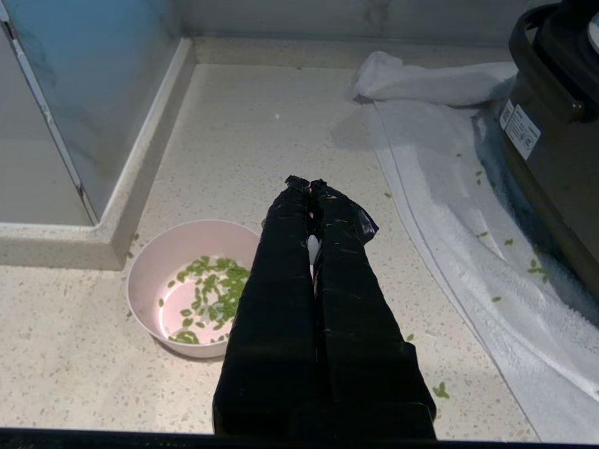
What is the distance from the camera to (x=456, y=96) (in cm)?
56.2

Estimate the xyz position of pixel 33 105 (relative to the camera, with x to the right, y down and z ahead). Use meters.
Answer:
(-0.174, -0.078, 0.252)

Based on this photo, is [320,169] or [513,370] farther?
[320,169]

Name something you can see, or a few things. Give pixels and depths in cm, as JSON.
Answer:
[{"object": "pink bowl", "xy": [148, 275], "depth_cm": 32.9}, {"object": "speckled tabletop", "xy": [22, 349], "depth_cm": 30.1}]

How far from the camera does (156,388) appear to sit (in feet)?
0.957

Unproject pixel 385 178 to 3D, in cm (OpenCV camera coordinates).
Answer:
(9.6, -5.1, 46.9)

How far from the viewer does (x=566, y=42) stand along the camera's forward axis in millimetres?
348

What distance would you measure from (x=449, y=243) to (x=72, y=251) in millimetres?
348

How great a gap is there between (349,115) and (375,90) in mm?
52

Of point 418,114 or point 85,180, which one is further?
point 418,114

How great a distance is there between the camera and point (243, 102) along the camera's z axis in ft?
1.854

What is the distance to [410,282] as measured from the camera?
0.374 meters

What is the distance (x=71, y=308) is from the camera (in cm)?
32.9

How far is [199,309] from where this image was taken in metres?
0.333

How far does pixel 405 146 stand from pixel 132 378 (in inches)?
15.37

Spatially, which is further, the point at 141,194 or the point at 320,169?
the point at 320,169

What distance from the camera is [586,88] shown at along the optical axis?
31.6 centimetres

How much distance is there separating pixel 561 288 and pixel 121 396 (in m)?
0.377
